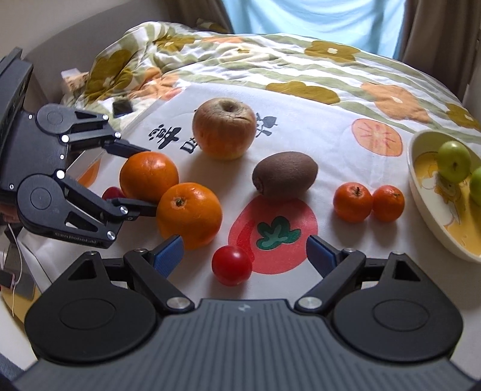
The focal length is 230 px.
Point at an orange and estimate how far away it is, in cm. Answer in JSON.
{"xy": [189, 210], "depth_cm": 17.2}
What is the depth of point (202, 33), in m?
1.160
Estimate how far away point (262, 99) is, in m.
0.345
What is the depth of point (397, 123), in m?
0.576
